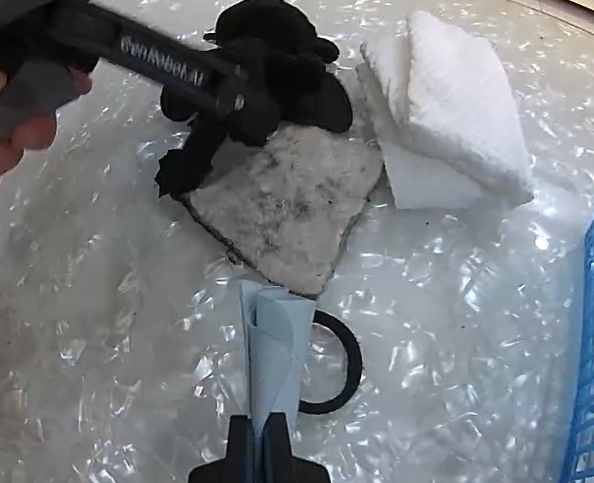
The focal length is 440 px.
The estimated depth of pixel (11, 407) from the camera is 19.7 cm.
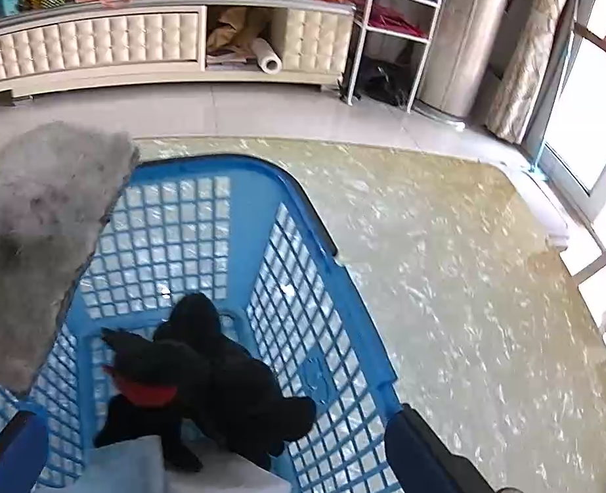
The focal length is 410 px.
The estimated depth of pixel (253, 219) from the camera is 25.6 cm.
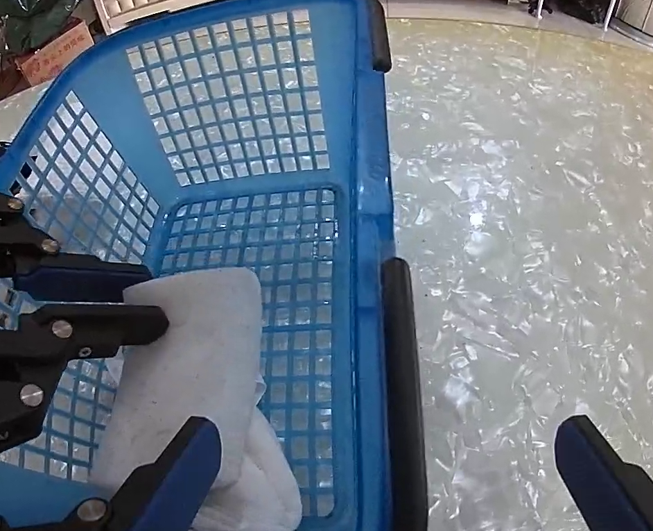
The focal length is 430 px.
The estimated depth of pixel (297, 470) from the camera is 18.3 cm.
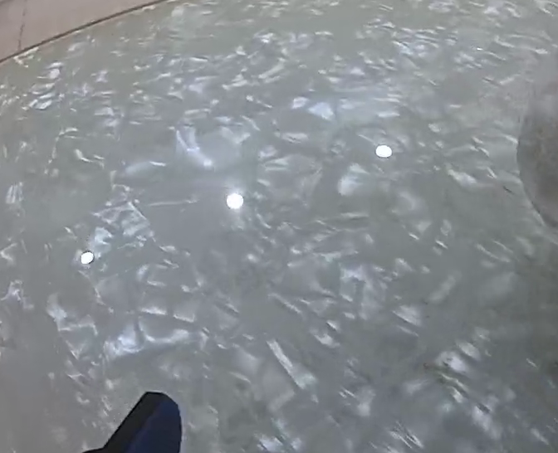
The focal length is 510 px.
The estimated depth of pixel (334, 26) from the camera is 28.3 cm.
